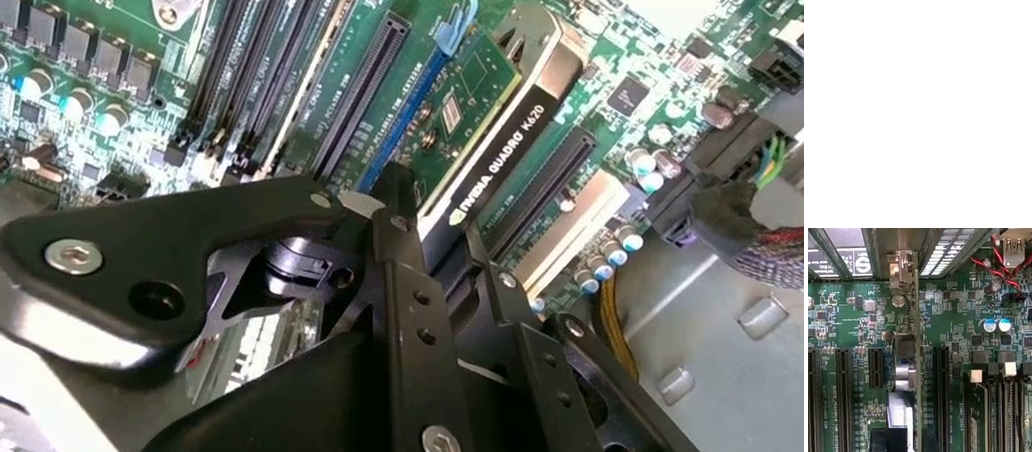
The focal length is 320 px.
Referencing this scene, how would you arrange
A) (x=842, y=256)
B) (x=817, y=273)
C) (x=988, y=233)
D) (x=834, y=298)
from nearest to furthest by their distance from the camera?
1. (x=988, y=233)
2. (x=842, y=256)
3. (x=817, y=273)
4. (x=834, y=298)

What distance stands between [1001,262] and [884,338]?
0.268 ft

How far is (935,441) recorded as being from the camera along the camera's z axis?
14.4cm

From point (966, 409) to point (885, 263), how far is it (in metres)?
0.105

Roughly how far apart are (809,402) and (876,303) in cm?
7.4

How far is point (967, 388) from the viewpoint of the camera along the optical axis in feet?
0.673

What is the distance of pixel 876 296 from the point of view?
199 millimetres

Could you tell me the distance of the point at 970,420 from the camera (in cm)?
20.6

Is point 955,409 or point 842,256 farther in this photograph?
point 955,409

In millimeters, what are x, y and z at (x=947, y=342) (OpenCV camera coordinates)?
(17, 1, 205)

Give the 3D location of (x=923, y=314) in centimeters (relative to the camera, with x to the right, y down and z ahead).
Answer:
(0.2, -1.6, 20.3)

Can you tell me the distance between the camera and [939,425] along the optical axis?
0.668 feet

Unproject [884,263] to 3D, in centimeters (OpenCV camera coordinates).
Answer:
(-1.9, -3.9, 16.3)

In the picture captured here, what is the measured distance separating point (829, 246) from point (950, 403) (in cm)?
12.5

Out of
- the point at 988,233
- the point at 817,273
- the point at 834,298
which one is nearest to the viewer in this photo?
the point at 988,233

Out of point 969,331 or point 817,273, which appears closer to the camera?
point 817,273

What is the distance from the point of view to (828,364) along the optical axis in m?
0.197

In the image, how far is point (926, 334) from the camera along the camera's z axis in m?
0.203

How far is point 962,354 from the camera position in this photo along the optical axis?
8.10 inches

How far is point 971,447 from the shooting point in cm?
20.7

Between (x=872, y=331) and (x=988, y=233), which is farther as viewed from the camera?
(x=872, y=331)

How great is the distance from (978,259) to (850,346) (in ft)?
0.309

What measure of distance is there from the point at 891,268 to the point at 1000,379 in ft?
0.316
